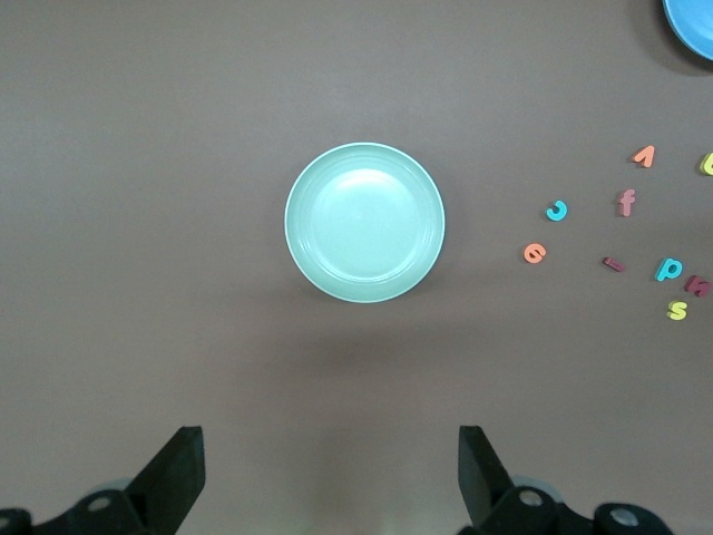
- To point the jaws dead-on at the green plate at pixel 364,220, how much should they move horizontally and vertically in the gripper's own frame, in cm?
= 2 to the right / 9 up
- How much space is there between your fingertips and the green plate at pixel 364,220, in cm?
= 41
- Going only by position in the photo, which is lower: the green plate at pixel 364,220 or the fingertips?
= the fingertips
